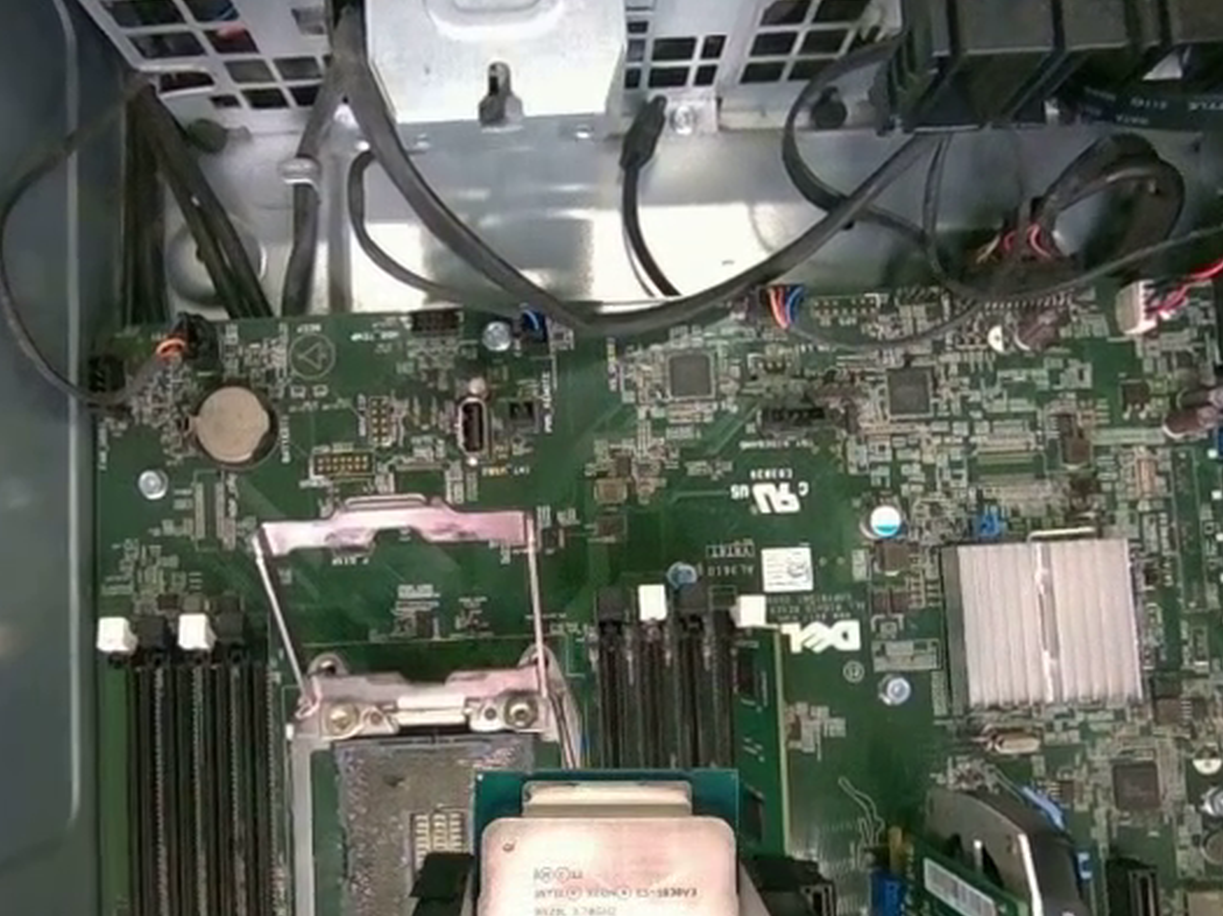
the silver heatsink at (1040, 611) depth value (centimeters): 23
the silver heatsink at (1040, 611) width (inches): 2
